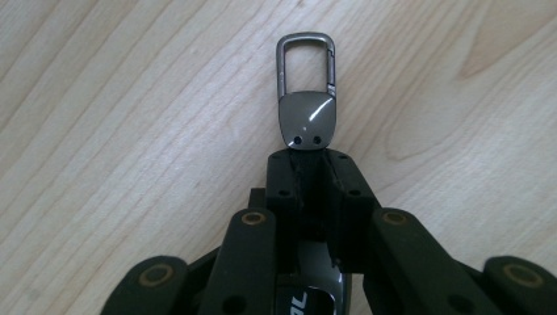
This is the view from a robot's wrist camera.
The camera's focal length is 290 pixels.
the point at (24, 239) depth (from camera): 11.7 cm
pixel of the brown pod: Brown pod not visible
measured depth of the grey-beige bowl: Not in view
camera-to-dark metal keychain clip distance: 8.7 cm
sensor-to-point at (277, 91) distance: 10.7 cm
